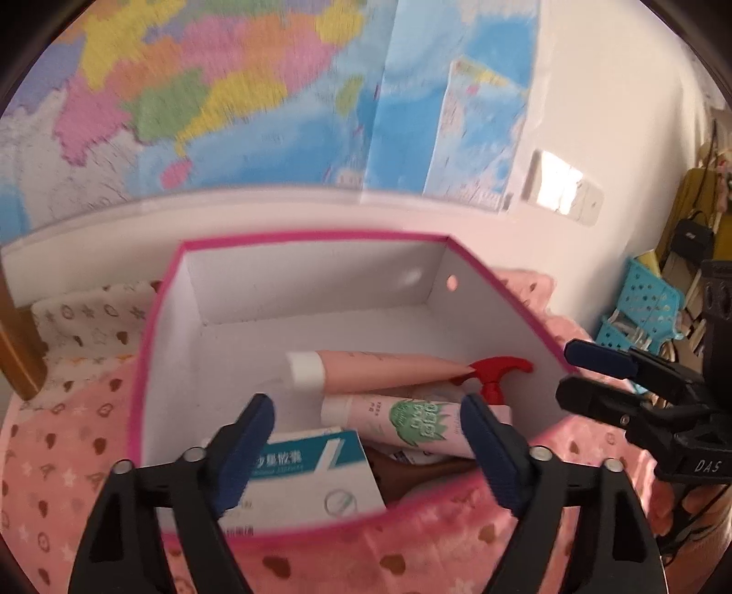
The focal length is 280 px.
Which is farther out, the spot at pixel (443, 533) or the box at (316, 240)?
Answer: The box at (316, 240).
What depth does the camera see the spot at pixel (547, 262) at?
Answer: 446 millimeters.
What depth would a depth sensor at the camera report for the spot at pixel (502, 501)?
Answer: 64 millimeters.
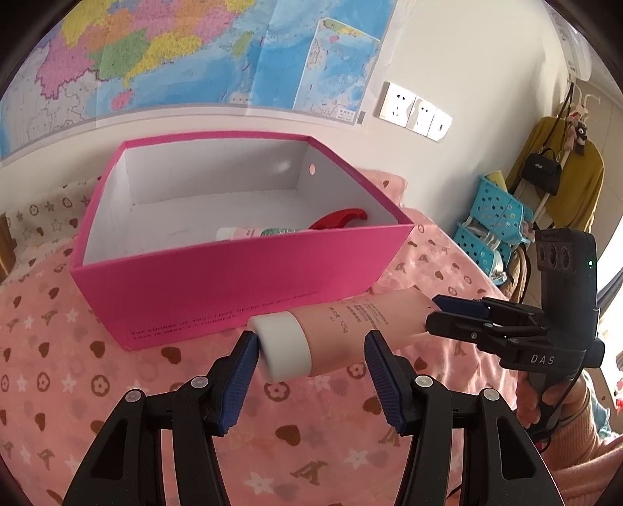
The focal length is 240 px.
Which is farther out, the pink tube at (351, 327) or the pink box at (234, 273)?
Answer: The pink box.
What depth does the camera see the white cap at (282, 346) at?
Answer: 113 millimeters.
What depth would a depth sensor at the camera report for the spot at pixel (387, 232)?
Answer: 210 millimeters.
